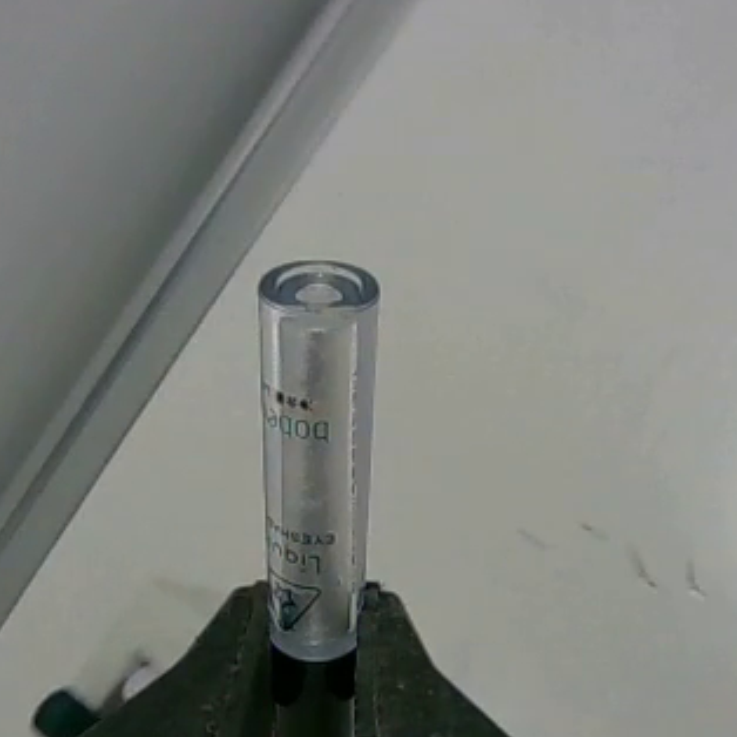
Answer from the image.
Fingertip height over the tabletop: 19.6 cm
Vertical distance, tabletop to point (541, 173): 0.0 cm
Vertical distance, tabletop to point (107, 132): 3.5 cm
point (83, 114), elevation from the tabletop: 5.0 cm
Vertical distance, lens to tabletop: 33.6 cm
